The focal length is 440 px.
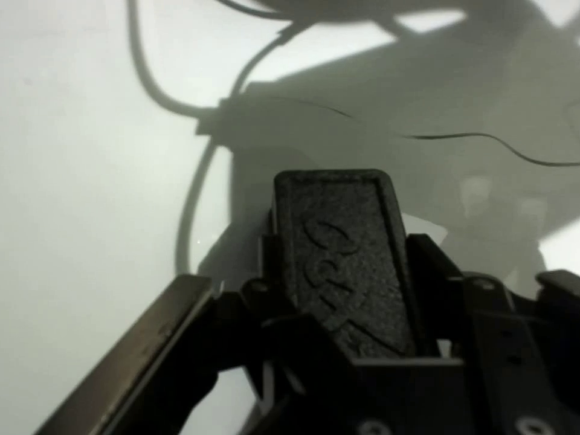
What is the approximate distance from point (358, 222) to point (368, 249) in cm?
1.2

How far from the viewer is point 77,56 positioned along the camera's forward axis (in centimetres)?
30.1

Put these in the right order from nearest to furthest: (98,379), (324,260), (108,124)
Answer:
(98,379), (324,260), (108,124)

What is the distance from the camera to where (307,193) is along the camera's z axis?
17.3 centimetres

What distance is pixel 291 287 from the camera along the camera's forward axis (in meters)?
0.146

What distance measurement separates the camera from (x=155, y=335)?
98mm

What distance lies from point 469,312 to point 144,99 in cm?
23.9

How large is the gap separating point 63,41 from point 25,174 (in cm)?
12.7

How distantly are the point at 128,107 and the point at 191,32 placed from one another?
0.294 ft

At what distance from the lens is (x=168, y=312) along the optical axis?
0.352ft

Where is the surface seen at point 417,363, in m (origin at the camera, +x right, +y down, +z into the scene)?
(0.028, 0.032, 0.098)

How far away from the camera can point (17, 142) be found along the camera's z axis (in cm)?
24.8

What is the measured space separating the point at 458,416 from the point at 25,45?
1.140 ft

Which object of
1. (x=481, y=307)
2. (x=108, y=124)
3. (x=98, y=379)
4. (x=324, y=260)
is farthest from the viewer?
(x=108, y=124)

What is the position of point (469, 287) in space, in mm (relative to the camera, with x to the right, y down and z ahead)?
(50, 20, 126)

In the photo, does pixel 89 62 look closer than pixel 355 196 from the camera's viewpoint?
No

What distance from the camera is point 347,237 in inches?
6.43

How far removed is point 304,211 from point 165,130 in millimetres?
134

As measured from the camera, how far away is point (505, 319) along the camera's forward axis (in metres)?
0.105

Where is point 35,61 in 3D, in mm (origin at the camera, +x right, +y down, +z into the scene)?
(-173, -106, 293)

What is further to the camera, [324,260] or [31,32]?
[31,32]

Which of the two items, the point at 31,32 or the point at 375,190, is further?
the point at 31,32

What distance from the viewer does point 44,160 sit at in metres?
0.243
